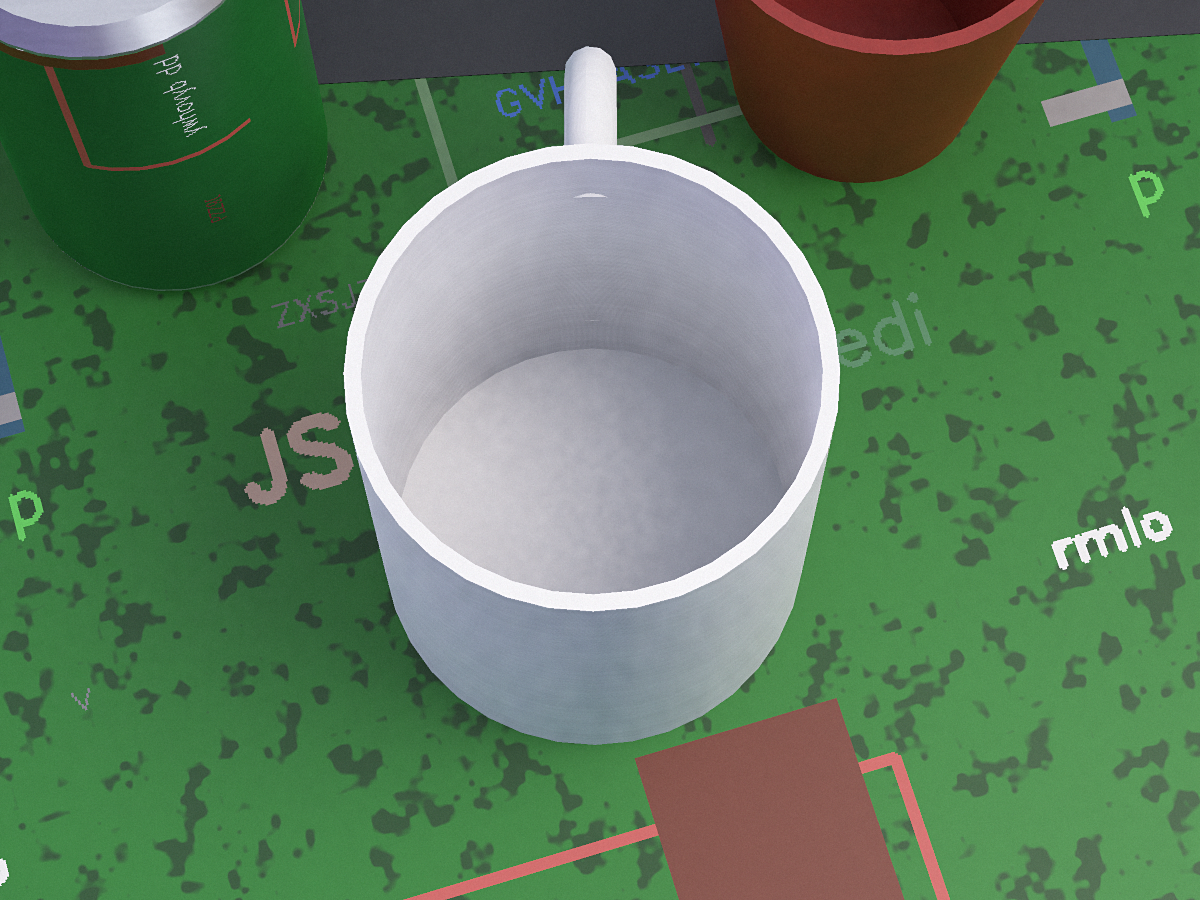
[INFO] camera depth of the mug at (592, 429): 0.641 m.
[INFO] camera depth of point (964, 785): 0.622 m.
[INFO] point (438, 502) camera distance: 0.636 m.
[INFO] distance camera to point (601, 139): 0.569 m.
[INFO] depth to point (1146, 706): 0.627 m.
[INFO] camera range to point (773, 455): 0.636 m.
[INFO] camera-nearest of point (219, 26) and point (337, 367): Point (219, 26).
